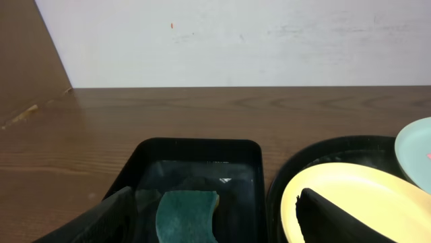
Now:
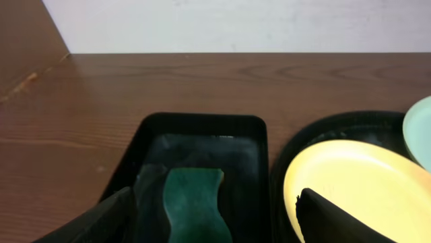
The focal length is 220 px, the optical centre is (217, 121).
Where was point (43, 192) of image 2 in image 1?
[27, 220]
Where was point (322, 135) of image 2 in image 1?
[317, 160]
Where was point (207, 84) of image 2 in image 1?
[203, 114]
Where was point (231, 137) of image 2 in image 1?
[227, 162]
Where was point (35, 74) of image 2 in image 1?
[35, 106]
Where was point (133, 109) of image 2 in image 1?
[129, 137]
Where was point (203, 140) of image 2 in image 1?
[199, 166]
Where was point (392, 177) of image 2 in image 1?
[391, 198]
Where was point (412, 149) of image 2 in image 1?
[407, 170]
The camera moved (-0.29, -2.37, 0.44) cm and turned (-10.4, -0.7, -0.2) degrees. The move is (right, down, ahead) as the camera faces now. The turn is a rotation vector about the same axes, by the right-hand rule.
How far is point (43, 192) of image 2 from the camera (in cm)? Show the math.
Match in image 1: (27, 220)
Lens distortion: small
With the camera's turn undone = (27, 220) rotated by (10.4, 0.7, 0.2) degrees = (43, 174)
Parallax in y = 174 - 192 = -18 px
Pixels from centre = 174 - 121 = 53 px
Depth = (focal length * move down - pixels from centre * move ahead) / parallax = (220 * (-2.37) - 53 * 0.44) / (-18) = (-521.4 - 23.32) / (-18) = -544.72 / (-18) = 30.3 cm
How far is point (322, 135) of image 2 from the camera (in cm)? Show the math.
Match in image 1: (317, 160)
Lens distortion: small
With the camera's turn undone = (317, 160) rotated by (10.4, 0.7, 0.2) degrees = (319, 120)
Parallax in y = 120 - 135 = -15 px
Pixels from centre = 120 - 121 = -1 px
Depth = (focal length * move down - pixels from centre * move ahead) / parallax = (220 * (-2.37) - (-1) * 0.44) / (-15) = (-521.4 - (-0.44)) / (-15) = -520.96 / (-15) = 34.7 cm
